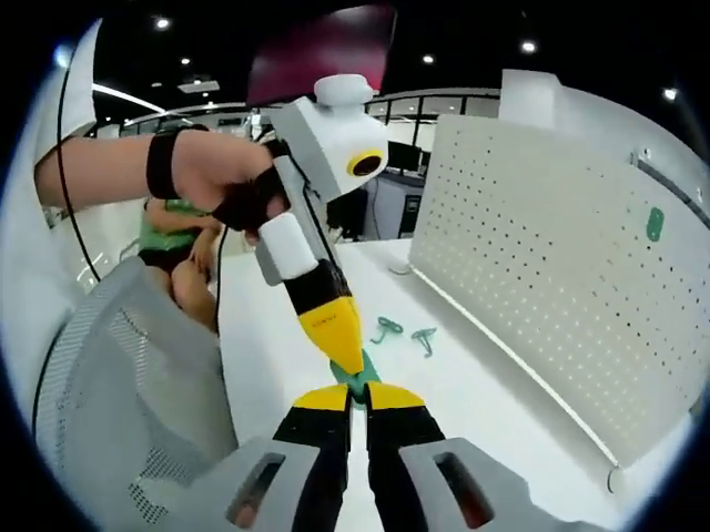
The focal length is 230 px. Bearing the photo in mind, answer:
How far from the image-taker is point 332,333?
0.394 ft

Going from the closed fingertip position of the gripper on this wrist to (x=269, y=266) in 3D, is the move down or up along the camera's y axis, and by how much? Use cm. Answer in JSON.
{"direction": "up", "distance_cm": 6.0}

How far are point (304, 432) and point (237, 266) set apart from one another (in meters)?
0.475

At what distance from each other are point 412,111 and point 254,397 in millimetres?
5174

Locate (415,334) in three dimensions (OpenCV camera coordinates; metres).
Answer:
(0.089, 0.095, 0.354)

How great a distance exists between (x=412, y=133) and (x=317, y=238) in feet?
16.261

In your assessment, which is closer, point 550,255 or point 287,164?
point 287,164

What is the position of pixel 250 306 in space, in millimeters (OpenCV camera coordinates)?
(-183, 55, 363)

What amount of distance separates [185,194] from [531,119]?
287.6 cm

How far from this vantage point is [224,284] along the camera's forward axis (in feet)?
1.320

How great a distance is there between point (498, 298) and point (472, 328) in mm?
77

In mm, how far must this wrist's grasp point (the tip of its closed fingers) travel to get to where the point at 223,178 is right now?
162

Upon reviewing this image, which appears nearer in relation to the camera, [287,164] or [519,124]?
[287,164]

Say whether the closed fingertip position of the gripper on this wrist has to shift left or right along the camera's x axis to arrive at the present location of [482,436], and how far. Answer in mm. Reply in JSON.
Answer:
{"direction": "right", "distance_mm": 142}

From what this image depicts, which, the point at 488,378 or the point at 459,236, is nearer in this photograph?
the point at 488,378

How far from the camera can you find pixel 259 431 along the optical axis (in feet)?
0.630

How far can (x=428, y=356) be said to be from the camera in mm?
327

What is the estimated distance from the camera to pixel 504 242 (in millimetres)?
335

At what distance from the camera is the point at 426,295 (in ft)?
1.541

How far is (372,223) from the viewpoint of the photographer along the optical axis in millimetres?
2569

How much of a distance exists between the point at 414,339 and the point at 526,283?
0.207 m

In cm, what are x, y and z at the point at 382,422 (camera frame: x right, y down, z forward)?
(0.8, 5.2, 7.0)

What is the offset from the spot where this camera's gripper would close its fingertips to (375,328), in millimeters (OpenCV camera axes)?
(15, 32, 241)

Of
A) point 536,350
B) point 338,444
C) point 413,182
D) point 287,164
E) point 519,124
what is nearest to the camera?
point 338,444

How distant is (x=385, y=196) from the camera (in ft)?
7.700

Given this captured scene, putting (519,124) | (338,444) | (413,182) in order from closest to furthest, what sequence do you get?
(338,444) < (519,124) < (413,182)

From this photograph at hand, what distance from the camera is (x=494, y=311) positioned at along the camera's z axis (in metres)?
0.368
